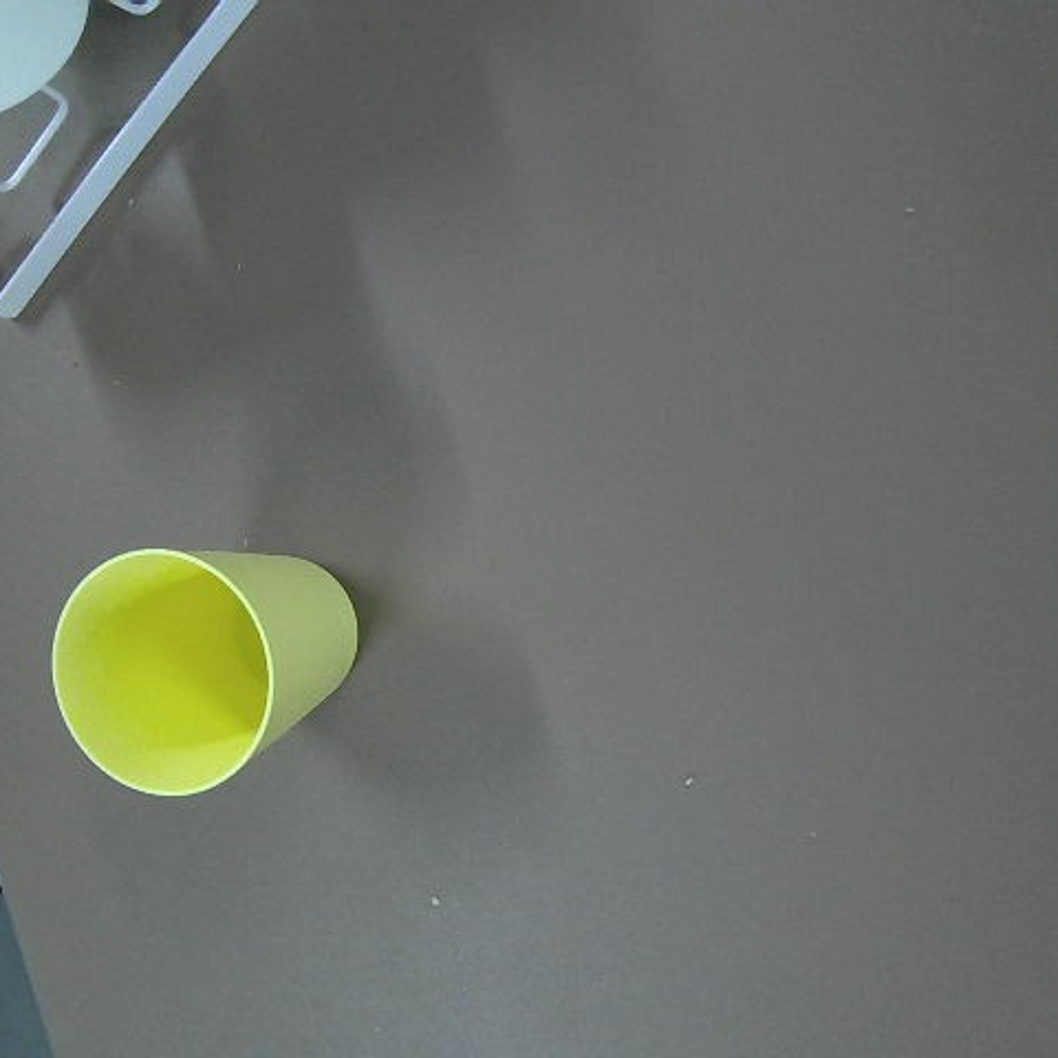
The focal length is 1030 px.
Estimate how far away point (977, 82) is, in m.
0.33
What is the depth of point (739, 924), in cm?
36.2
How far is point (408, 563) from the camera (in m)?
0.38
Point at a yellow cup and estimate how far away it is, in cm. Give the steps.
Location: (190, 668)
Endpoints: (50, 669), (343, 679)
Apparent span = sqrt((343 - 50)^2 + (679 - 669)^2) = 293 px
Real span: about 9.6 cm
Distance from the camera = focal length * real span / apparent span = 1030 * 9.6 / 293 = 33.7 cm
